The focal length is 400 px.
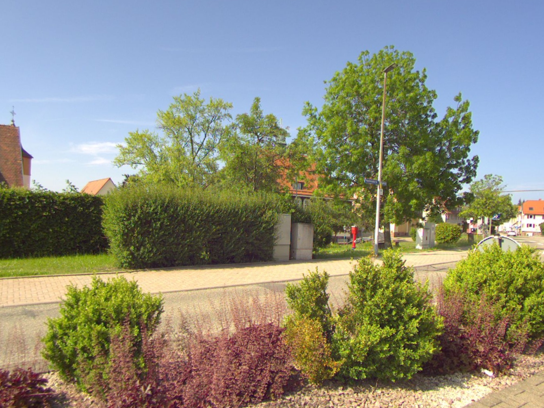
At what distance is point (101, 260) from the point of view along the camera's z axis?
1095 centimetres

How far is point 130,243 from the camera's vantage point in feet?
32.7

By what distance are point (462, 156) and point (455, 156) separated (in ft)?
1.55

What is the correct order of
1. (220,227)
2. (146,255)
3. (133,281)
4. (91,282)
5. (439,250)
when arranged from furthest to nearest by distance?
1. (439,250)
2. (220,227)
3. (146,255)
4. (133,281)
5. (91,282)

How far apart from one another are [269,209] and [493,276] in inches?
335

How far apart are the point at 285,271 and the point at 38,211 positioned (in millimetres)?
8334

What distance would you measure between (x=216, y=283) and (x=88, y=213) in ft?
22.7

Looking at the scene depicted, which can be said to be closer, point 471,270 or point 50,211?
point 471,270

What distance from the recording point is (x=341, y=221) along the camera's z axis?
225 feet

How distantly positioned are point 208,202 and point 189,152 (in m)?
27.2

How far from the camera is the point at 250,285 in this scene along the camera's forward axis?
8.96 meters

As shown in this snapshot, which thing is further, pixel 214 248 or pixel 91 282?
pixel 214 248

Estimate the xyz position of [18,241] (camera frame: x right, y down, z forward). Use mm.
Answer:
(-8052, 1144, 11886)

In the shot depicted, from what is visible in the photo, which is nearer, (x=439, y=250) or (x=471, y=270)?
(x=471, y=270)

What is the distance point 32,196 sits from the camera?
40.6ft

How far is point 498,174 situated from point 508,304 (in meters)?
44.1

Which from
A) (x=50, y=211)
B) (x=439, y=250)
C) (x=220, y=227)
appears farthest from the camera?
(x=439, y=250)

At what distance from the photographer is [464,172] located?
25165 millimetres

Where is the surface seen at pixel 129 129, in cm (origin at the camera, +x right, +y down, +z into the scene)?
(-1581, -794, 4309)

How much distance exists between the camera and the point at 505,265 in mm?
4676

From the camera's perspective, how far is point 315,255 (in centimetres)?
1464

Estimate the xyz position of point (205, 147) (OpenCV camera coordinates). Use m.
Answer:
(-7.58, -6.12, 44.82)

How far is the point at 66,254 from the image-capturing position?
39.6ft
